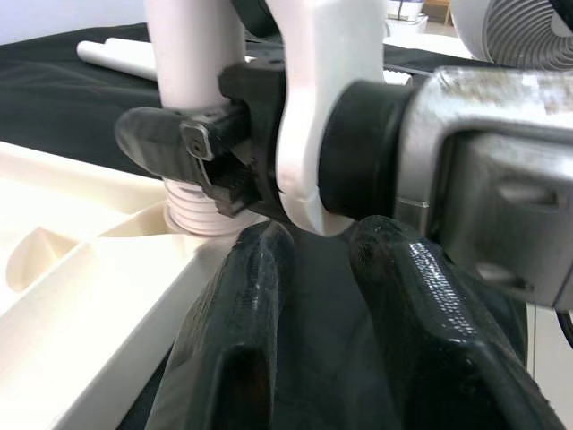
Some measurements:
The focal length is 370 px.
### Of the spot at column 314, row 133 and the spot at column 393, row 258, which has the smaller depth? Reply in plain English.
The spot at column 393, row 258 is nearer.

### Tell me the distance from the viewpoint to the spot at column 349, row 32. Reply in plain English.
The depth is 9.7 centimeters.

### Give me the depth of the spot at column 293, row 22. Reply in plain English.
Close to 9.1 centimeters.

